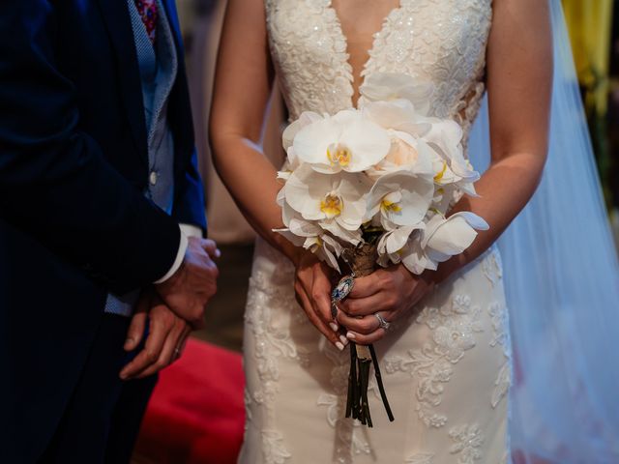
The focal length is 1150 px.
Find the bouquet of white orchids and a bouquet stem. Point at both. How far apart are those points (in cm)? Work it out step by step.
Bouquet of white orchids: at (376, 189), depth ≈ 114.2 cm
Bouquet stem: at (364, 352), depth ≈ 125.2 cm
Difference across the image ≈ 17.4 cm
Depth difference = 125.2 - 114.2 = 11.0 cm
Straight-line distance = sqrt(difference across the image^2 + depth difference^2) = sqrt(17.4^2 + 11.0^2) = 20.6 cm
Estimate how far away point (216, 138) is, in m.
1.412
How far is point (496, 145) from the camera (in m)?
1.364
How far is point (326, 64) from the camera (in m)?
1.356
